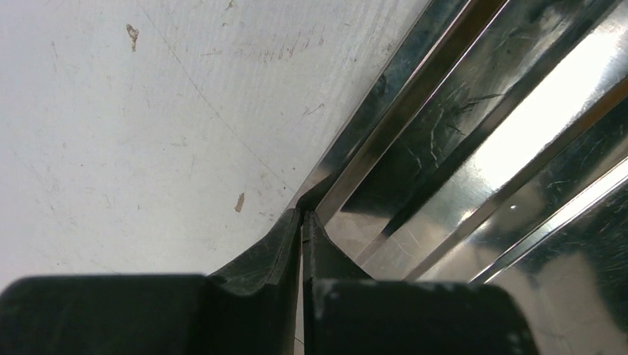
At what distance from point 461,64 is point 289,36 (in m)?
0.065

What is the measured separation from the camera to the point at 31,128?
0.662 ft

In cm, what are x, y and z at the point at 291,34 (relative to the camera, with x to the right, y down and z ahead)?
(-0.9, -5.6, 13.3)

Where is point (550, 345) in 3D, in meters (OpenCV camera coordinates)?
(0.103, 0.073, 0.145)

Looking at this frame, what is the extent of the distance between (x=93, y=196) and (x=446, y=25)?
8.43 inches

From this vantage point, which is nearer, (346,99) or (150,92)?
(346,99)

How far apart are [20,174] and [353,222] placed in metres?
0.224

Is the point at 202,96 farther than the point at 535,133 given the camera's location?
Yes

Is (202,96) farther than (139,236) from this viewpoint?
No

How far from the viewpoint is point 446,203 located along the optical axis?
0.138 m

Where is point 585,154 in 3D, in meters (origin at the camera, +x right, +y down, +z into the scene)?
(0.093, -0.008, 0.115)

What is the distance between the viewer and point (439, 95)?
0.123 meters

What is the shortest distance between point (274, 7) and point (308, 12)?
0.047 ft

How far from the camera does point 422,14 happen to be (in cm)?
11.5

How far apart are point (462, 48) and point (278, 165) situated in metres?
0.088

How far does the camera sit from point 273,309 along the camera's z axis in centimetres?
6.5

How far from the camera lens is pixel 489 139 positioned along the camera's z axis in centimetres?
12.3

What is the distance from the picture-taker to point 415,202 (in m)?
0.142

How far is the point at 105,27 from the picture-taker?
15.8 cm

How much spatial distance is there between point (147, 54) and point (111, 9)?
25mm

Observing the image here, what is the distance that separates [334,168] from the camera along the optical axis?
0.149m

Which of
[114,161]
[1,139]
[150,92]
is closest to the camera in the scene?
[150,92]

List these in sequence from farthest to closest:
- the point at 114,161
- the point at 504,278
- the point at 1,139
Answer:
the point at 1,139 > the point at 114,161 > the point at 504,278
